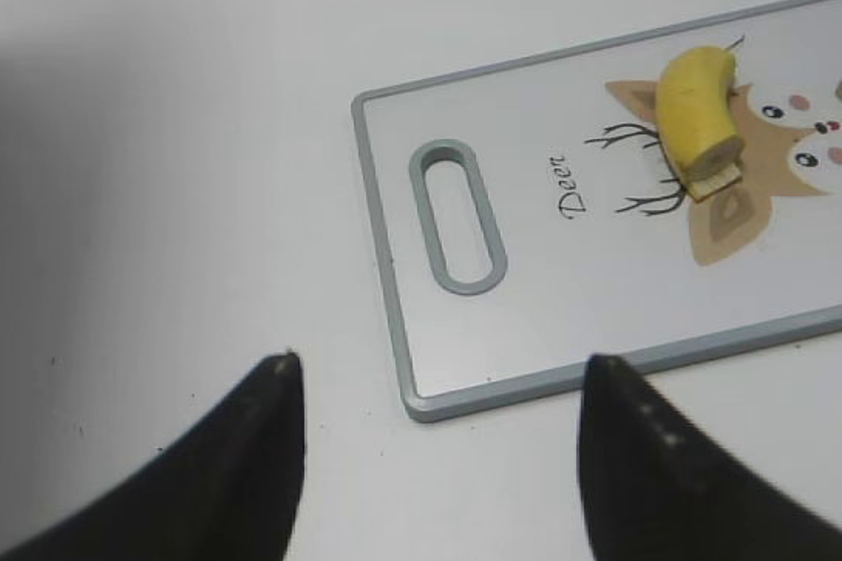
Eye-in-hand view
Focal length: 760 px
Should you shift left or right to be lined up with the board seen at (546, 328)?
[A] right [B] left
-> [A]
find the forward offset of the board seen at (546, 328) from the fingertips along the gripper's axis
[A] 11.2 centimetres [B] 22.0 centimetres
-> [B]
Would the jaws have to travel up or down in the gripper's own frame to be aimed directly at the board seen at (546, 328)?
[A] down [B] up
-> [A]
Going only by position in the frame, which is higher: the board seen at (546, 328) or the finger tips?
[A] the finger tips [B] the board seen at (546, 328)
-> [B]
